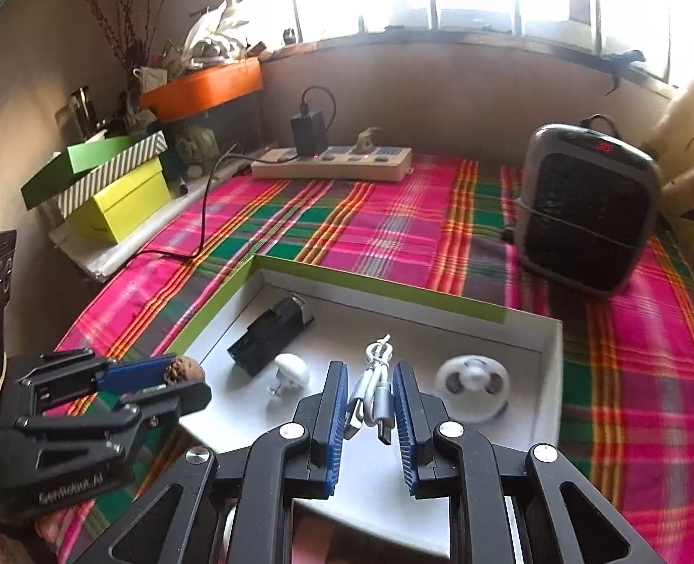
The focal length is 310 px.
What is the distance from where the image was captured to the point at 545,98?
1.146 feet

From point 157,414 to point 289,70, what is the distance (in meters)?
0.64

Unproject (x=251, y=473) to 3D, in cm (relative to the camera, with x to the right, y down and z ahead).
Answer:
(-2.4, 4.5, 6.1)

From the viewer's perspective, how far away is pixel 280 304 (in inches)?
8.86

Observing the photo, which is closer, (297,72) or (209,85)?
(209,85)

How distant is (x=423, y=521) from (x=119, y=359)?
290 mm

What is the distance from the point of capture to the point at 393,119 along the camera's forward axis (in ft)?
1.66

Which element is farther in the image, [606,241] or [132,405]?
[606,241]

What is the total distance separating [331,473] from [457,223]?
11.60 inches

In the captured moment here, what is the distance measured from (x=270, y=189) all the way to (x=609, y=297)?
0.45 metres

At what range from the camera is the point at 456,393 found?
0.524ft

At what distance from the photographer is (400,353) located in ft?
0.67

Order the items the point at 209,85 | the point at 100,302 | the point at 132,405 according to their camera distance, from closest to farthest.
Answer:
the point at 132,405 < the point at 100,302 < the point at 209,85

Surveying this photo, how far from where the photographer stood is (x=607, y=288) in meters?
0.19

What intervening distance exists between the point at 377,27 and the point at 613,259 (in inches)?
21.01

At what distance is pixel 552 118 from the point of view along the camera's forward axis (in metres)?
0.36

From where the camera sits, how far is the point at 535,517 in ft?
0.15

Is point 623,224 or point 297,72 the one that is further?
point 297,72

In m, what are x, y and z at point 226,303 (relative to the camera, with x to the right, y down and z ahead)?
(-0.097, 0.017, 0.236)

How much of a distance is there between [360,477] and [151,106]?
2.404 feet

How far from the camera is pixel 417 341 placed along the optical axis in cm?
20.9

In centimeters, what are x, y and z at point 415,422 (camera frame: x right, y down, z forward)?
(1.9, 4.0, 8.0)

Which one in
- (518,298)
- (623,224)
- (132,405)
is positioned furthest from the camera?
(518,298)
